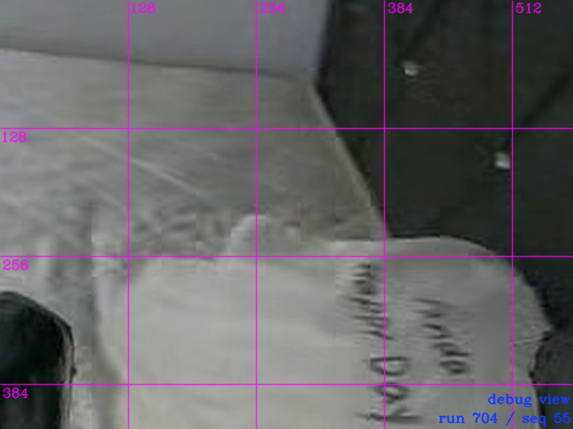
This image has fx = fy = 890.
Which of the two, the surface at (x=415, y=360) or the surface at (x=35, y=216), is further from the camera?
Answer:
The surface at (x=35, y=216)
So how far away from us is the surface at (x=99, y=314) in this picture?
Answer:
About 0.804 m
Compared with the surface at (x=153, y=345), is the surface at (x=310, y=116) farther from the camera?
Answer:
Yes
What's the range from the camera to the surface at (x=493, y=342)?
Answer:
About 0.548 m
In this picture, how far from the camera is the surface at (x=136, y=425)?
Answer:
About 0.516 m
